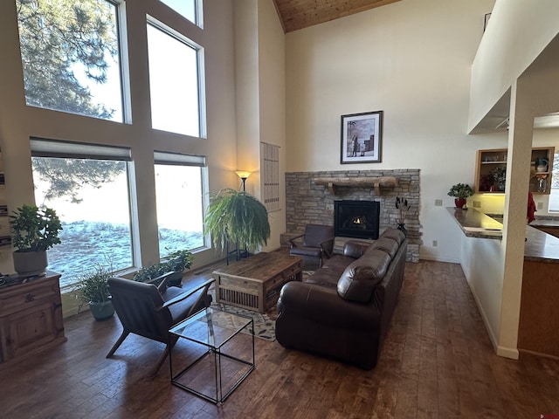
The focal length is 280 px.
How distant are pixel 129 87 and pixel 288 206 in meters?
3.95

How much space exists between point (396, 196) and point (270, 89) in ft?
11.2

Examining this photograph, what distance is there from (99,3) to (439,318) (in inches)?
218

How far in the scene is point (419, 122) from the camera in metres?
5.18

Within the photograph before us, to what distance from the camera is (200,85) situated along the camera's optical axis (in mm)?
4992

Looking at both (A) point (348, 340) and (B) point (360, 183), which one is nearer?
(A) point (348, 340)

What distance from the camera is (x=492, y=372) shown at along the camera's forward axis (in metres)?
2.18

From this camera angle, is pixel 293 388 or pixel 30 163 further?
pixel 30 163

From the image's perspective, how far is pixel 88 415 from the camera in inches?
71.4

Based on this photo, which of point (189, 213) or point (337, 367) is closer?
point (337, 367)

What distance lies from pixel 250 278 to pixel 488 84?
3611 mm

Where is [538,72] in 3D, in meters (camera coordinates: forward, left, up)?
(2.08, -1.96, 1.03)

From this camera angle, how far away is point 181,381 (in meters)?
2.13

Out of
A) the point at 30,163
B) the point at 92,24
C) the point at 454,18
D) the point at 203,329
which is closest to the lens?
the point at 203,329

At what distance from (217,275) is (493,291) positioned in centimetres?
293

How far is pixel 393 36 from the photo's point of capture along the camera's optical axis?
5270 mm

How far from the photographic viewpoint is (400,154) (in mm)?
5383

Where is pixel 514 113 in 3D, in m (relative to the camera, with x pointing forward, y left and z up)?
(2.19, -1.87, 0.76)

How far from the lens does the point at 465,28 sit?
4.73 metres

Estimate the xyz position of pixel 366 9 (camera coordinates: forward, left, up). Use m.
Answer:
(5.43, -1.72, 3.96)

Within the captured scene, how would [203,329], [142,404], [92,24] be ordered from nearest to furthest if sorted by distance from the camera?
[142,404], [203,329], [92,24]

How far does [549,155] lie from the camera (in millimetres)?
4090

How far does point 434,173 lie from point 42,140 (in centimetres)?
582
